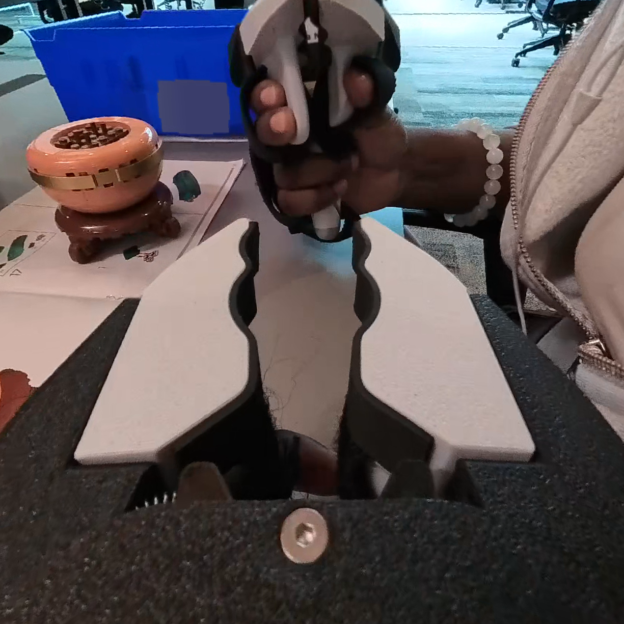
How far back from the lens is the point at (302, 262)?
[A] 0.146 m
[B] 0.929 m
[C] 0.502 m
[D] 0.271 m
[D] 0.271 m
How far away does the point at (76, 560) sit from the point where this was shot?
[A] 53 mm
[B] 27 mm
[A] 53 mm
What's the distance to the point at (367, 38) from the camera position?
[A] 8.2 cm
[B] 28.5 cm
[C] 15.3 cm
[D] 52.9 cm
[C] 15.3 cm
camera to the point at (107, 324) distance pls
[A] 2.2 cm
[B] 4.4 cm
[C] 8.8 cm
[C] 8.8 cm
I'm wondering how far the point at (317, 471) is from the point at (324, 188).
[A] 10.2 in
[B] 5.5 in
[B] 5.5 in
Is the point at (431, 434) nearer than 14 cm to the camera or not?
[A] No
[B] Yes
[B] Yes
